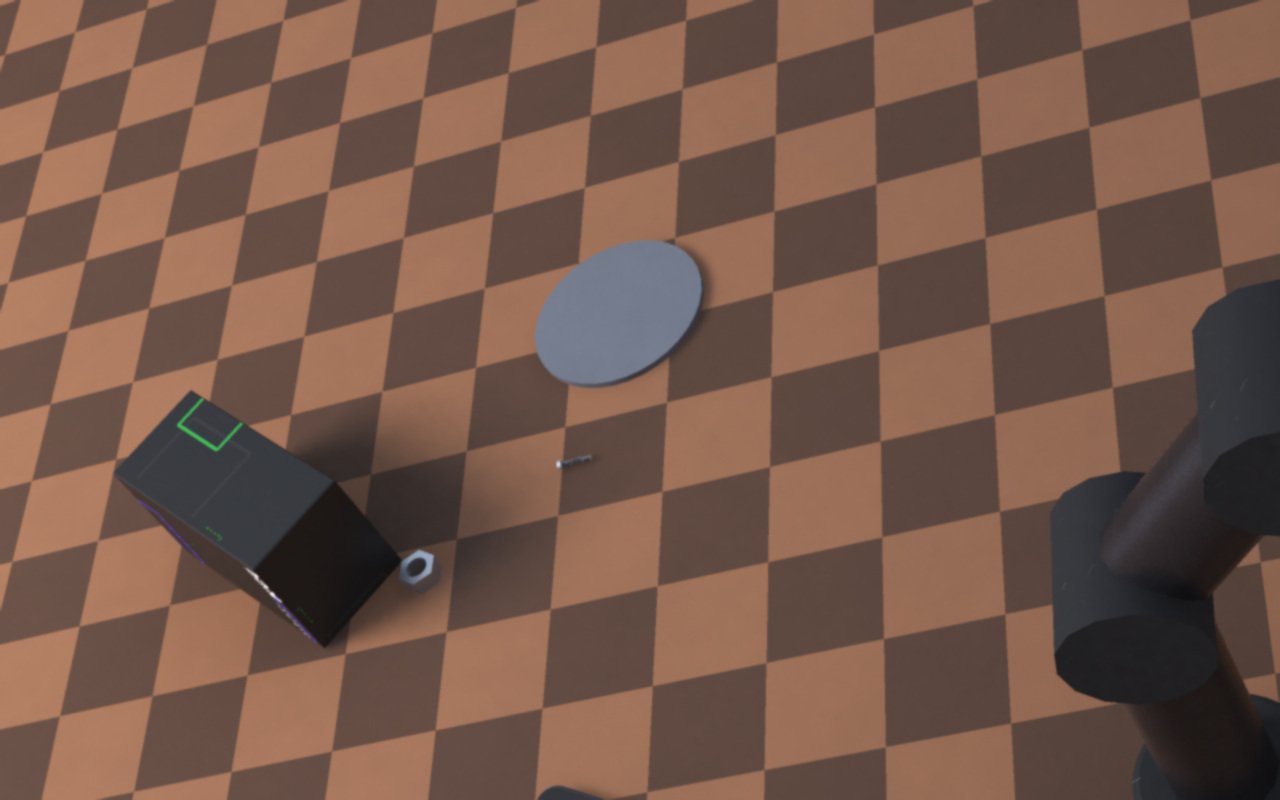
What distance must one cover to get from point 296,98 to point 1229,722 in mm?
875

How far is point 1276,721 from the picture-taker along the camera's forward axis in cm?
108.5

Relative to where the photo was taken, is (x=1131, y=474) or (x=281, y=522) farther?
(x=281, y=522)

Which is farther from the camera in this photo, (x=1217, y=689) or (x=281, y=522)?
(x=281, y=522)

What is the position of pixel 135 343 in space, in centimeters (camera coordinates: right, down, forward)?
(-31.1, -3.5, 161.2)

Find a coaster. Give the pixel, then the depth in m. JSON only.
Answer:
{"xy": [619, 314], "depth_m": 1.443}

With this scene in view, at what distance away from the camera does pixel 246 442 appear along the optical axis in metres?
1.394

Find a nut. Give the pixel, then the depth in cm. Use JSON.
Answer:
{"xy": [415, 567], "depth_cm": 138.9}

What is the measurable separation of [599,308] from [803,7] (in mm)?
235

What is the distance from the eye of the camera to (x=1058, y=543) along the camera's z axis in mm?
988

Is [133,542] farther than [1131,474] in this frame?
Yes

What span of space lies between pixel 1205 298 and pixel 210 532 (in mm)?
522

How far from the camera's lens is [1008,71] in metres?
1.439

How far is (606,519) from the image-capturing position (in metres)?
1.359

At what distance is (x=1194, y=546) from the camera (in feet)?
3.033

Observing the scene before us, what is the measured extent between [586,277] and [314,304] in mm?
189

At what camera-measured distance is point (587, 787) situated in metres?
1.257

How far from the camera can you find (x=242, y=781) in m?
1.352

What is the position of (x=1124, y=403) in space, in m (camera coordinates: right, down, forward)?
(0.235, 0.002, 1.265)
